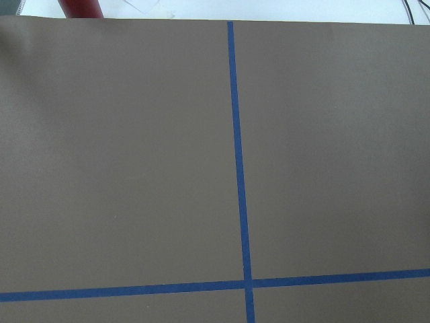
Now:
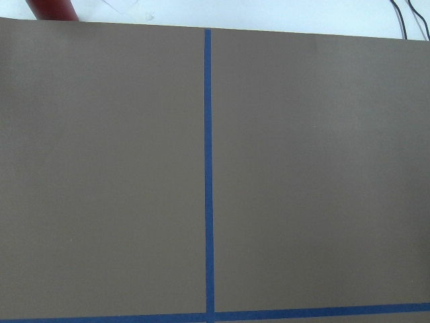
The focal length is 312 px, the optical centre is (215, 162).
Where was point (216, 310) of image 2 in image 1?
[253, 277]
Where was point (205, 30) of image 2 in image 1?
[227, 22]
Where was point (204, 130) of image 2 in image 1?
[232, 113]
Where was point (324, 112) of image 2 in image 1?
[343, 93]
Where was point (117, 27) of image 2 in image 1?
[147, 22]
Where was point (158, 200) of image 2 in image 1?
[194, 178]
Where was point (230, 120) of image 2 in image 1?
[255, 103]
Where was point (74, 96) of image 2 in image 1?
[111, 86]
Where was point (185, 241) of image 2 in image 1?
[220, 215]
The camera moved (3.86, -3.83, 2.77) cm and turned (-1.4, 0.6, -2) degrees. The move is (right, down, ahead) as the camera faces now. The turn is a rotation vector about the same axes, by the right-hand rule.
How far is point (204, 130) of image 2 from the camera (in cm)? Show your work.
Match in image 1: (232, 113)
Lens distortion: small
With the camera's turn undone = (232, 113) rotated by (1.4, -0.6, 2) degrees = (231, 106)
Shift in x = 231 - 204 = 27 px
Pixels from centre = 231 - 215 = 16 px
Depth = (focal length * move right - pixels from centre * move ahead) / shift = (312 * 3.86 - 16 * 2.77) / 27 = (1204.32 - 44.32) / 27 = 1160 / 27 = 43.0 cm
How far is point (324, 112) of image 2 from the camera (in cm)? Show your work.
Match in image 1: (343, 93)
Lens distortion: small
With the camera's turn undone = (343, 93) rotated by (1.4, -0.6, 2) degrees = (342, 90)
Shift in y = 90 - 112 = -22 px
Pixels from centre = 90 - 162 = -72 px
Depth = (focal length * move down - pixels from centre * move ahead) / shift = (312 * (-3.83) - (-72) * 2.77) / (-22) = (-1194.96 - (-199.44)) / (-22) = -995.52 / (-22) = 45.3 cm
